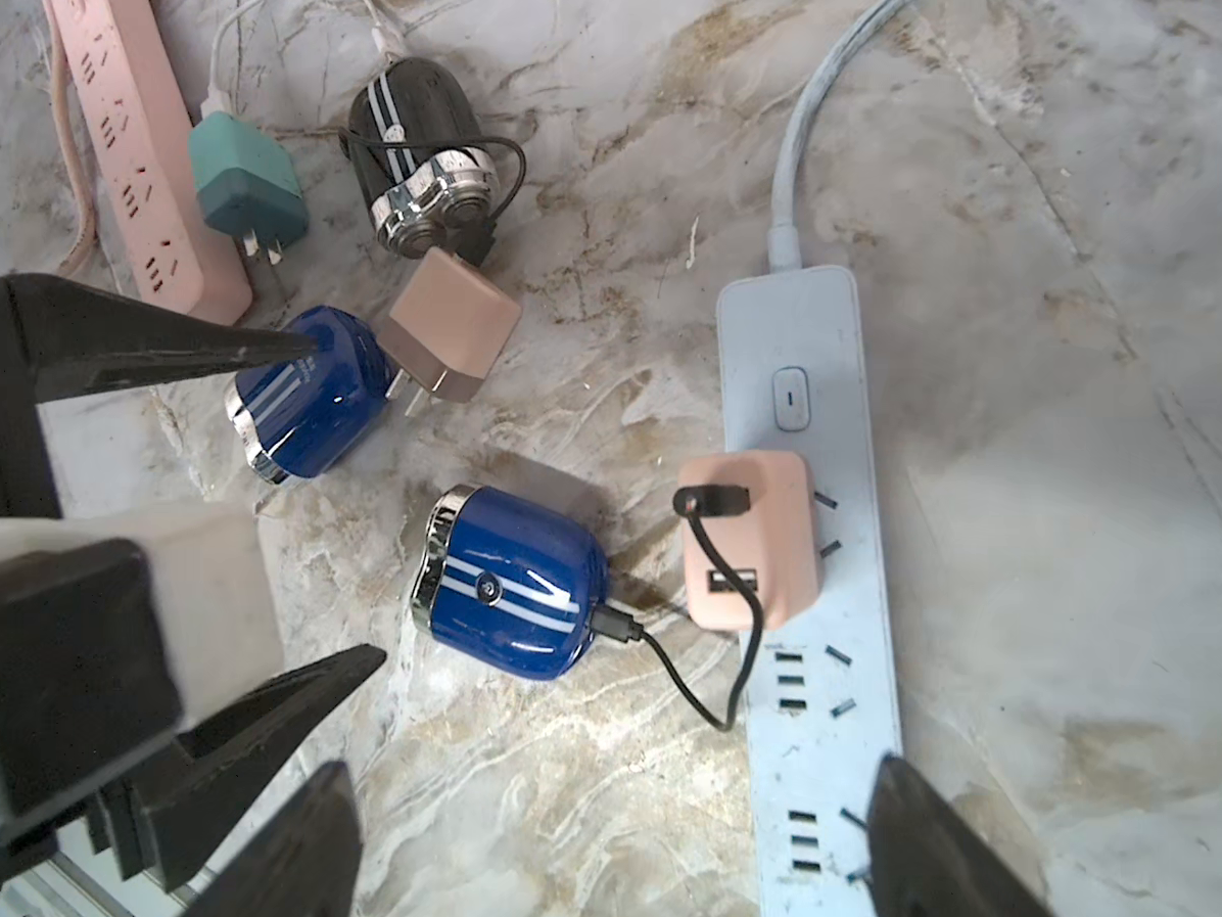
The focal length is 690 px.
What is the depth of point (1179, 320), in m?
0.199
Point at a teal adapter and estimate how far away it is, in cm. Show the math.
Location: (243, 172)
Opposite edges: (215, 229), (275, 142)
Span in pixels = sqrt((275 - 215)^2 + (229 - 142)^2) = 106 px
Physical span: about 4.9 cm
Depth = focal length * physical span / span in pixels = 690 * 4.9 / 106 = 31.9 cm
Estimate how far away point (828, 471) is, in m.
0.205
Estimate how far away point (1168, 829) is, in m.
0.189
